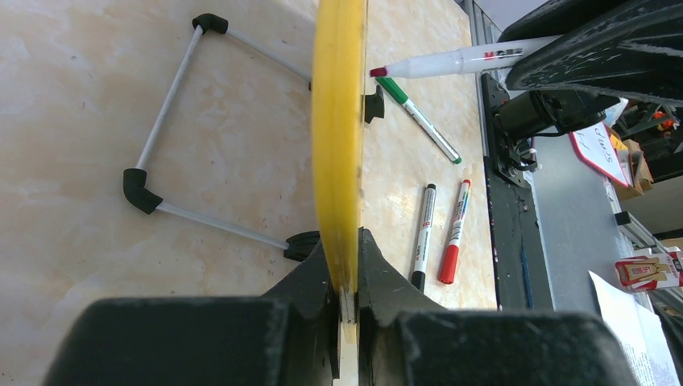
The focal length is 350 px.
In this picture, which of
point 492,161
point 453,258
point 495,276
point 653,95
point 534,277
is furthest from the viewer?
point 492,161

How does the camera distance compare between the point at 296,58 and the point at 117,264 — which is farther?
the point at 296,58

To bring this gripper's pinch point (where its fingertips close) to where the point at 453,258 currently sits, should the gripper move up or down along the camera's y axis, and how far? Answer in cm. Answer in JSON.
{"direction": "down", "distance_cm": 4.3}

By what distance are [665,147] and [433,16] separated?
125.84 inches

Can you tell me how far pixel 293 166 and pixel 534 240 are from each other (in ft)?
1.23

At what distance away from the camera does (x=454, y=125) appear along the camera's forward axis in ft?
1.47

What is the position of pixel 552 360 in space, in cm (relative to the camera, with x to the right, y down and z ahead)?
(1.9, 1.6, 3.2)

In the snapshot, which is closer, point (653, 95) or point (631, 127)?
point (653, 95)

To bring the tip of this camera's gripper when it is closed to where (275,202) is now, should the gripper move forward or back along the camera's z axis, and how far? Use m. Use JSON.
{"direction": "forward", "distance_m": 0.089}

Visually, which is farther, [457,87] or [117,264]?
[457,87]

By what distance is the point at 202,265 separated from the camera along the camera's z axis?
19.5cm

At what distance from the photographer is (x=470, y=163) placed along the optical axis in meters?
0.44

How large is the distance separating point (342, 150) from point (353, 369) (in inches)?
8.21

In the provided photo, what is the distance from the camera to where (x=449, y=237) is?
356mm

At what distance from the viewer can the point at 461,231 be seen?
13.96 inches

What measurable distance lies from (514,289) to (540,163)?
0.920 ft

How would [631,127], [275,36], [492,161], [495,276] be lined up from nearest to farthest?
1. [275,36]
2. [495,276]
3. [492,161]
4. [631,127]

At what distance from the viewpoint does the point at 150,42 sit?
0.726ft

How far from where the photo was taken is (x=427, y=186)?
1.188 feet

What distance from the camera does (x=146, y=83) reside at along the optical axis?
0.691 feet

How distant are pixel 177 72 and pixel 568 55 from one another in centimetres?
21.6

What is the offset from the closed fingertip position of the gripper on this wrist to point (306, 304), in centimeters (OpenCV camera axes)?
(-0.9, 0.5, -7.4)

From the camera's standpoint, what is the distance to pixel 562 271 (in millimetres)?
493

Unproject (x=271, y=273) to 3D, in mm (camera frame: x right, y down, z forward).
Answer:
(-48, 50, 218)

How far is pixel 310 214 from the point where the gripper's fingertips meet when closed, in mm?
107

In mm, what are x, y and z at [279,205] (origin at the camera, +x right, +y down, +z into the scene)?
(-47, 9, 239)

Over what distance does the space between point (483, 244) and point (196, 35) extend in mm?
346
